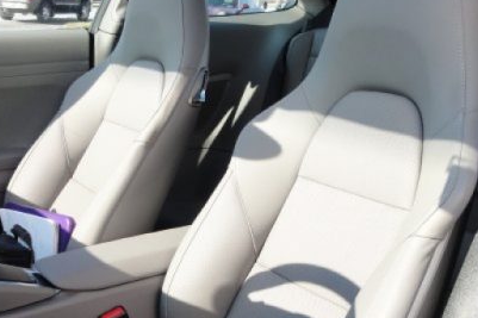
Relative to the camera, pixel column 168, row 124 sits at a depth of 160.9 cm.
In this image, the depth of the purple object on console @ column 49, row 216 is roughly 172.2 cm.
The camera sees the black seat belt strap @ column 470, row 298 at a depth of 106.8 cm.
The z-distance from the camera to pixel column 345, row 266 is 117.4 cm.
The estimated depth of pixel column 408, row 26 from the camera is 109.3 cm.
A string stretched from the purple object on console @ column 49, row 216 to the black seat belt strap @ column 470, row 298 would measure 88.7 cm.
